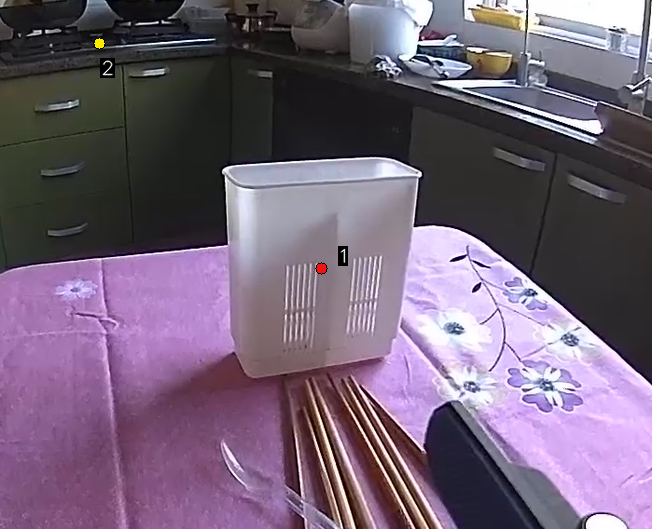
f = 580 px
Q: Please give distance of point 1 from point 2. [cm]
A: 171.3 centimetres
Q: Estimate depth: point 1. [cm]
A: 41.8 centimetres
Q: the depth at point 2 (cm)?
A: 175.3 centimetres
